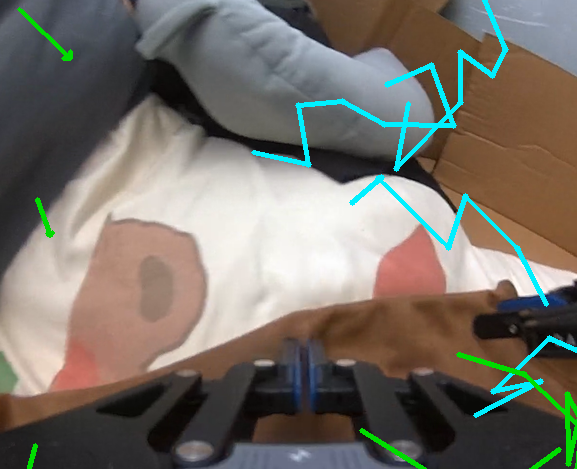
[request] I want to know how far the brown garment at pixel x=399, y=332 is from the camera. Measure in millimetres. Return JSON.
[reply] {"result_mm": 180}
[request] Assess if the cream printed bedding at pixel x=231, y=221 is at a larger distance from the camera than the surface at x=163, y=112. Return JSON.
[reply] {"result": false}
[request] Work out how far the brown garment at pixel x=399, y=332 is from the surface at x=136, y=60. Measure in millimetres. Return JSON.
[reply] {"result_mm": 236}
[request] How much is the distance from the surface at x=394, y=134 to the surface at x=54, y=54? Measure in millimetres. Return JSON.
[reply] {"result_mm": 230}
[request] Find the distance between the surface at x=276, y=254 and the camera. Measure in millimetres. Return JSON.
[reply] {"result_mm": 186}
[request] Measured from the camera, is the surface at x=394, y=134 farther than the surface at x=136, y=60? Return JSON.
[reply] {"result": true}
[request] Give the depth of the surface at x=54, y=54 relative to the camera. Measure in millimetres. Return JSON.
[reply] {"result_mm": 146}
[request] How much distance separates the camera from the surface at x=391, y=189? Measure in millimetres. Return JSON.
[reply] {"result_mm": 232}
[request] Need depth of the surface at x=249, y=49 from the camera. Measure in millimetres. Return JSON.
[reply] {"result_mm": 184}
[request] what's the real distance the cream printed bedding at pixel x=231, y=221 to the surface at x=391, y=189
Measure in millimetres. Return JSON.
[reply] {"result_mm": 111}
